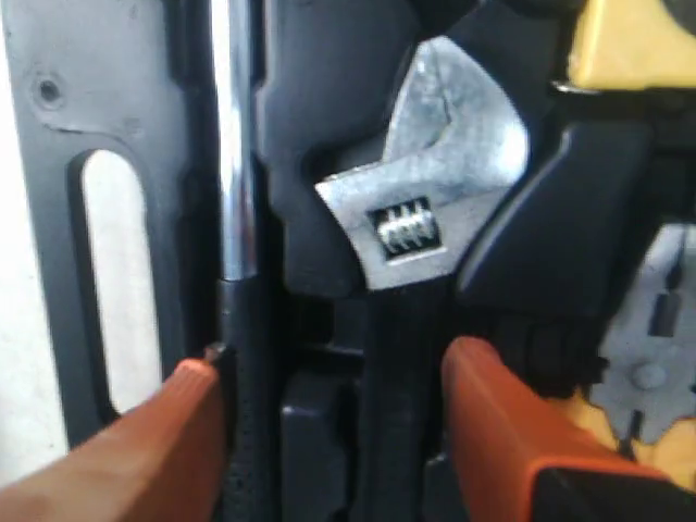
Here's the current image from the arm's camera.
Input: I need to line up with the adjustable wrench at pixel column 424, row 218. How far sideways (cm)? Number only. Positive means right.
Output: 2
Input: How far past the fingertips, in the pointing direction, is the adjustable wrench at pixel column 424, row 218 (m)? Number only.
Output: 0.02
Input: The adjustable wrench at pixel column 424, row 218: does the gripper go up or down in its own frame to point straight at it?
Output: up
